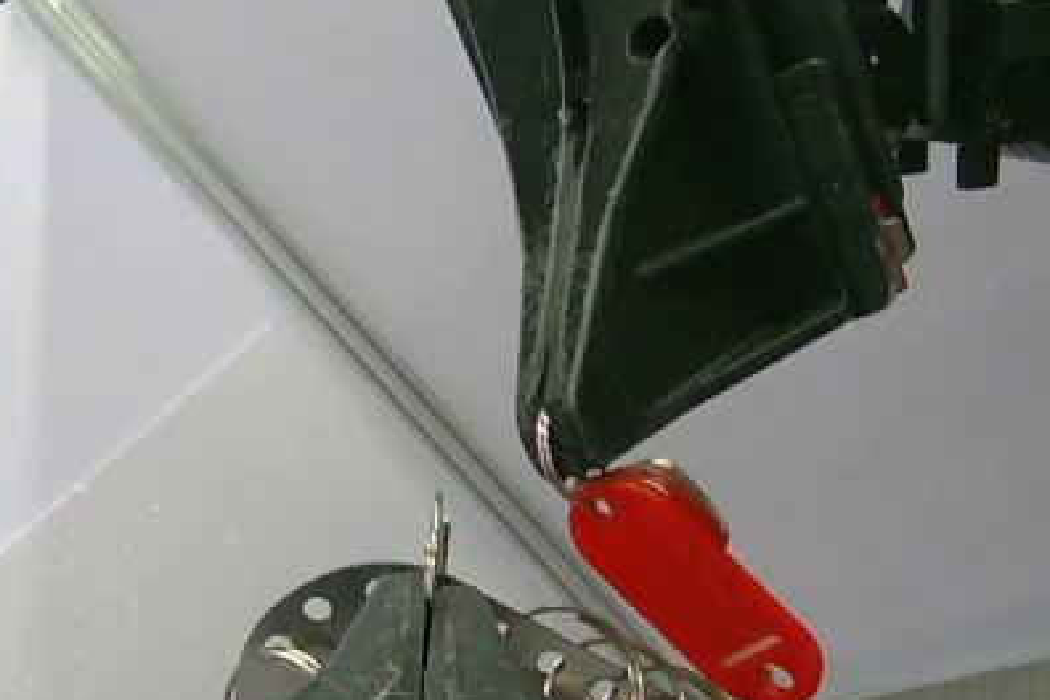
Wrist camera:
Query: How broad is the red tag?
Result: 1.7 centimeters.
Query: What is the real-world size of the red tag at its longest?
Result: 5.0 centimeters.
